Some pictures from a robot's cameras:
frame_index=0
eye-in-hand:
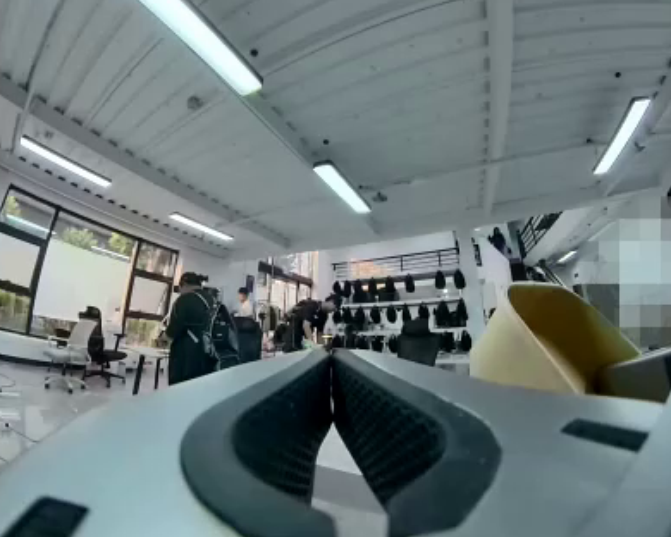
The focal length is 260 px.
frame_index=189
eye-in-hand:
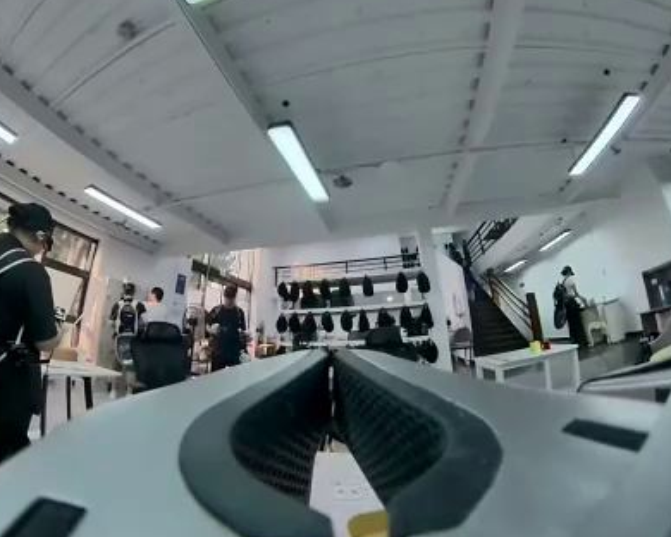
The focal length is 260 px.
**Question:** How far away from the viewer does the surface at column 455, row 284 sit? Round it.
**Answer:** In this image, the depth of the surface at column 455, row 284 is roughly 19ft.

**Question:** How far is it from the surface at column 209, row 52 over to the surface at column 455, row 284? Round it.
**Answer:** Between the surface at column 209, row 52 and the surface at column 455, row 284, the distance is 19ft.

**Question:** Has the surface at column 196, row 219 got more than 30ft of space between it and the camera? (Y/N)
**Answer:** N.

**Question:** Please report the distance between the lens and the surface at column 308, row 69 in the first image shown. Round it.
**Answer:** The distance between the lens and the surface at column 308, row 69 in the first image shown is 6ft.

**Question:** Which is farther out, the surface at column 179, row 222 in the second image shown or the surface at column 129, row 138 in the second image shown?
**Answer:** For the surface at column 179, row 222 in the second image shown versus the surface at column 129, row 138 in the second image shown, the deeper object is the surface at column 179, row 222 in the second image shown.

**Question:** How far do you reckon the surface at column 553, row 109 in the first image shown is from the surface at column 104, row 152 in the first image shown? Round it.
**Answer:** The segment joining the surface at column 553, row 109 in the first image shown and the surface at column 104, row 152 in the first image shown has a length of 17ft.

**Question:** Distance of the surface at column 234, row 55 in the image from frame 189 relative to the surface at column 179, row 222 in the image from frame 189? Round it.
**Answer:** A straight line from the surface at column 179, row 222 in the image from frame 189 to the surface at column 234, row 55 in the image from frame 189 would be 11ft long.

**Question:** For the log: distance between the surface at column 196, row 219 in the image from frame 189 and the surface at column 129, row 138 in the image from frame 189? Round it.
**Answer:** From the surface at column 196, row 219 in the image from frame 189 to the surface at column 129, row 138 in the image from frame 189 it is 6ft.

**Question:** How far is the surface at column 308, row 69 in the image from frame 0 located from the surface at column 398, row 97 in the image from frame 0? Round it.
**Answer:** The segment joining the surface at column 308, row 69 in the image from frame 0 and the surface at column 398, row 97 in the image from frame 0 has a length of 3ft.

